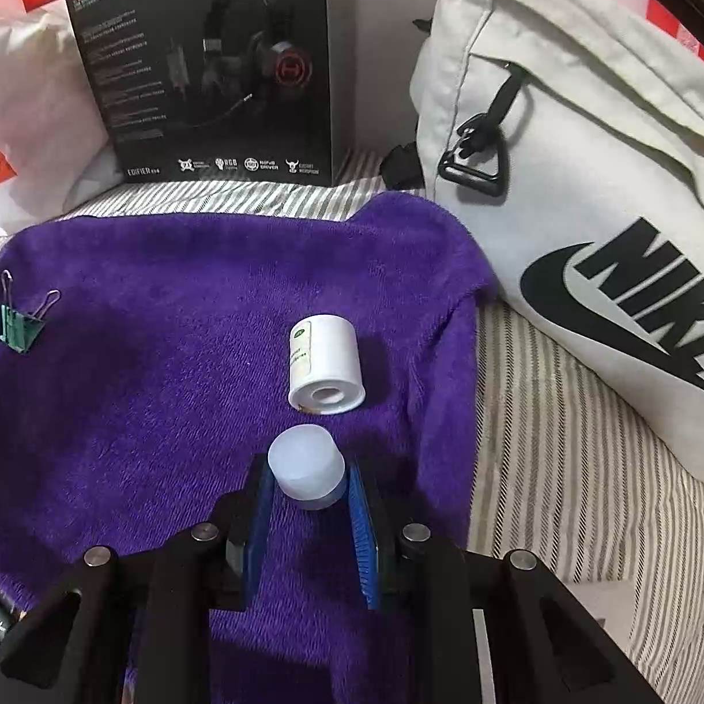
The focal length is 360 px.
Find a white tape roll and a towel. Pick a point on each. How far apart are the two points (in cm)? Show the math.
White tape roll: pixel (326, 363), depth ≈ 13.0 cm
Towel: pixel (166, 398), depth ≈ 15.8 cm
Gap in the image plane ≈ 7.5 cm
Depth gap = 15.8 − 13.0 = 2.8 cm
Straight-line distance = √(gap in the image plane² + depth gap²) = √(7.5² + 2.8²) = 8.0 cm
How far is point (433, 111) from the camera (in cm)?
13.7
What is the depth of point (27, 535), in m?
0.12
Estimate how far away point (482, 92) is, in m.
0.11
